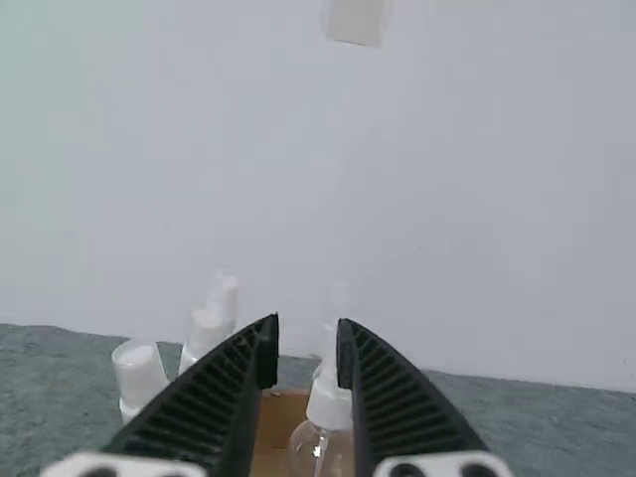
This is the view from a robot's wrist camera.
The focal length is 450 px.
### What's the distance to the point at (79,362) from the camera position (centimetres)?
43.8 centimetres, roughly.

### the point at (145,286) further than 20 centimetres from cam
Yes

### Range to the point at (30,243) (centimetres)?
Roughly 48.6 centimetres from the viewpoint.

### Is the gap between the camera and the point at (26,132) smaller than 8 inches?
No

